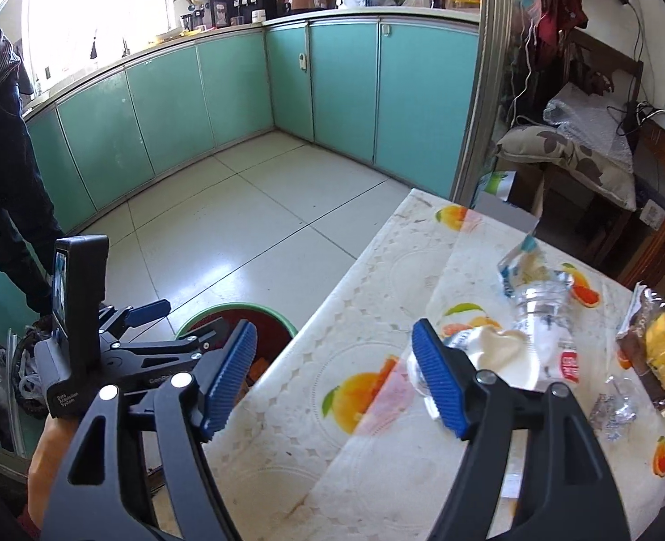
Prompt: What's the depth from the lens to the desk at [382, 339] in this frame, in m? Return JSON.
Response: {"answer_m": 0.219}

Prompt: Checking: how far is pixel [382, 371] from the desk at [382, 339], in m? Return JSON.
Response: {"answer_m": 0.028}

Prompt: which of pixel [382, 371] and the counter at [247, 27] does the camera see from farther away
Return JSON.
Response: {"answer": "counter at [247, 27]"}

